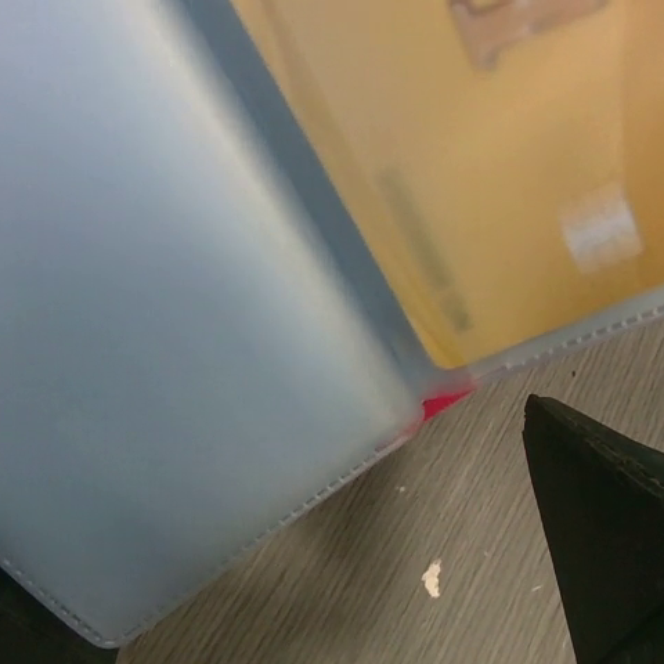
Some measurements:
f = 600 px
the tan credit card seen at (567, 144) horizontal side vs hand: Right
depth at the tan credit card seen at (567, 144): 6.9 centimetres
